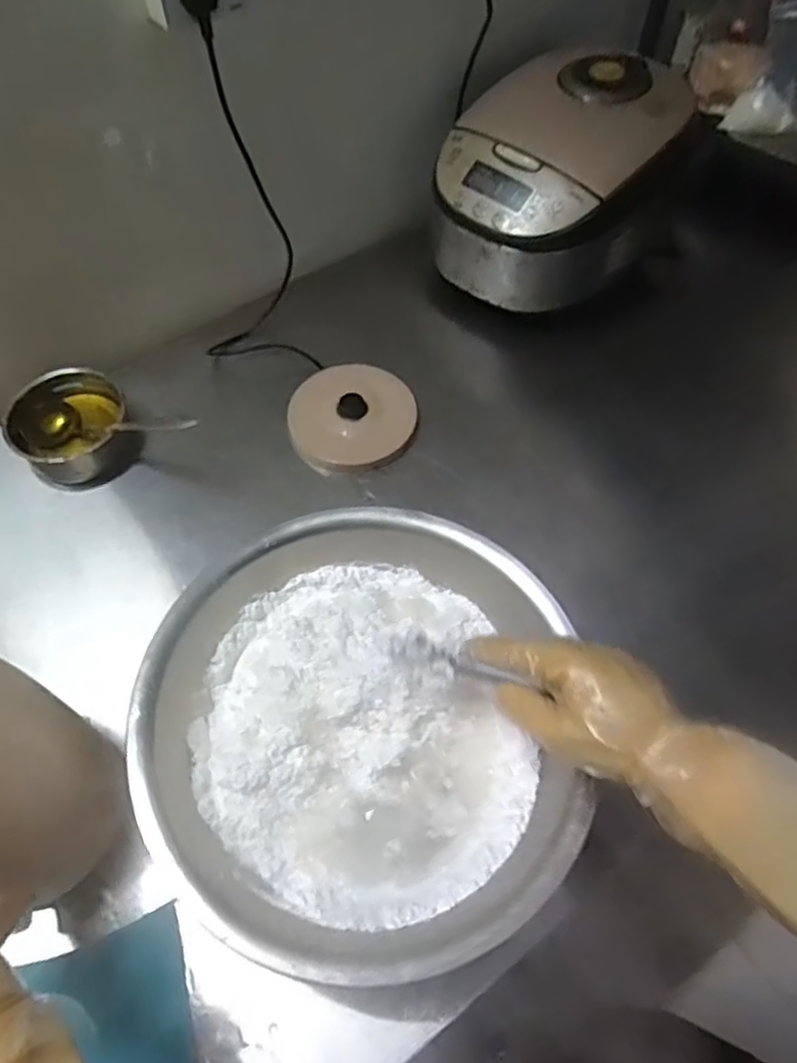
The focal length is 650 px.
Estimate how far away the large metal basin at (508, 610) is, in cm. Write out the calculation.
Edge pixels: (361, 507), (361, 987)
Physical span: about 42.2 cm
Span in the image = 987 - 507 = 480 px
Depth = focal length * physical span / span in the image = 650 * 42.2 / 480 = 57.1 cm
